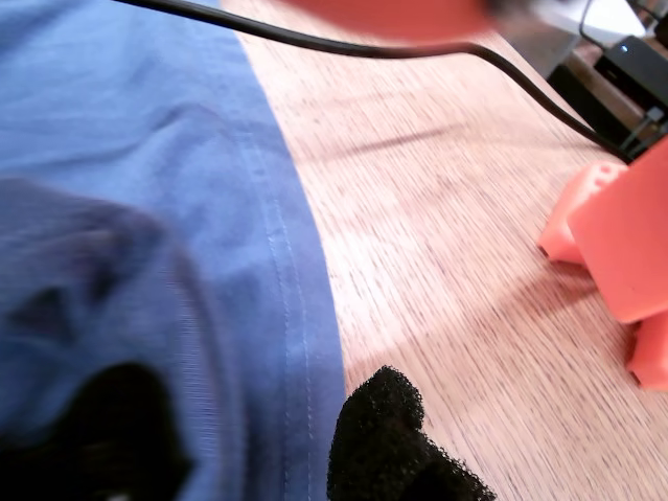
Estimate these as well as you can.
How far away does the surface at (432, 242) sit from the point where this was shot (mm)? Roughly 143 mm
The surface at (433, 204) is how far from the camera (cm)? Roughly 15.2 cm
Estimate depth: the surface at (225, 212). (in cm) Roughly 12.3 cm
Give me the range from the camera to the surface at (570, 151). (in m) Roughly 0.187 m
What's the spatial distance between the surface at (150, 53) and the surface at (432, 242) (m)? Roughly 0.140 m
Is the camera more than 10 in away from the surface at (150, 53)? Nope
